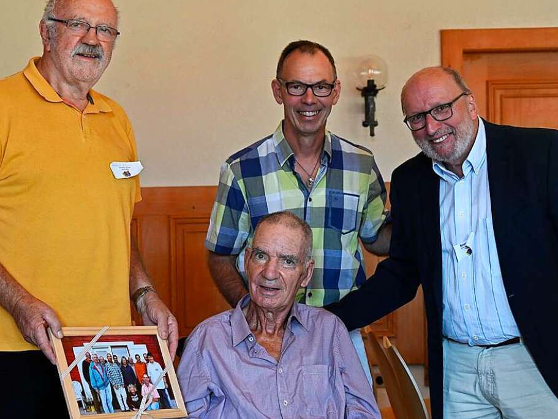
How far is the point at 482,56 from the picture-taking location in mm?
4603

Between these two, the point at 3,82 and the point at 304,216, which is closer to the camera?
the point at 3,82

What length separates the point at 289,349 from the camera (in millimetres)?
2322

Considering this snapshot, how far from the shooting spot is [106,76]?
4.40 m

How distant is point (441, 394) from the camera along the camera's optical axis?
8.17 feet

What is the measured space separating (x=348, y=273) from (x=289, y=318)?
0.43 metres

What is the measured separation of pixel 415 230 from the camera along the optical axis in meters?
2.53

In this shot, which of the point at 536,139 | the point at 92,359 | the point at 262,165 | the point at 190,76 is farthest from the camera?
the point at 190,76

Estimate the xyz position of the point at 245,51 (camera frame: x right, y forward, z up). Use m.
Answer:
(-0.20, 4.44, 0.92)

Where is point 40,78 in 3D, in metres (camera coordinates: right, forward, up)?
(-0.67, 2.14, 0.37)

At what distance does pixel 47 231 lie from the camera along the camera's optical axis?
2077 millimetres

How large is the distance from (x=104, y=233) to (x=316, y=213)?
2.73 ft

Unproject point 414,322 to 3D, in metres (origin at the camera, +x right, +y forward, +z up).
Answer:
(0.79, 4.52, -0.66)

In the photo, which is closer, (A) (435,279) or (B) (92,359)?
(B) (92,359)

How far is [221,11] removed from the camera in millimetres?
4415

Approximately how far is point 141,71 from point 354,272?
7.33 feet

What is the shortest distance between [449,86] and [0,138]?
4.41 feet

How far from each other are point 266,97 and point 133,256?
2.20m

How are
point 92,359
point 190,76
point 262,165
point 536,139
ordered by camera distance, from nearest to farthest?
point 92,359 < point 536,139 < point 262,165 < point 190,76

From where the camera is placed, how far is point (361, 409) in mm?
2297

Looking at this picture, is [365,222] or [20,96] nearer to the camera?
[20,96]

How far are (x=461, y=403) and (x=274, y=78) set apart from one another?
248 cm

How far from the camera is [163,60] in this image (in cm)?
441
